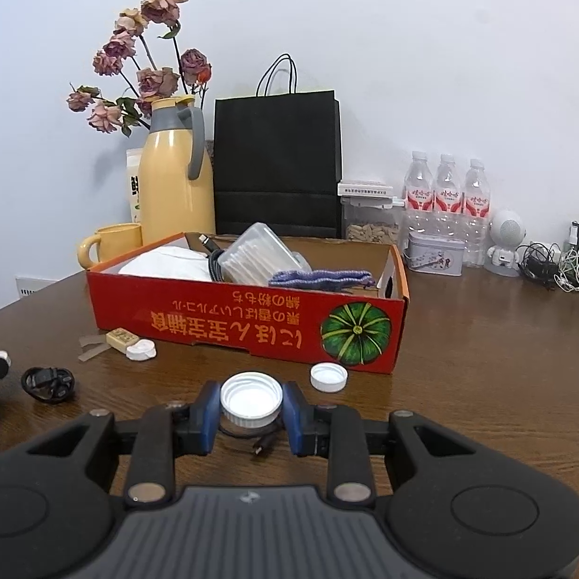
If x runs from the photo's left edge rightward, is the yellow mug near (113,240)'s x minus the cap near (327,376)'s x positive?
no
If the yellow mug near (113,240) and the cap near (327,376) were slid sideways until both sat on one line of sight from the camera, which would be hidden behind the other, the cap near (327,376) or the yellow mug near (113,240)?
the yellow mug
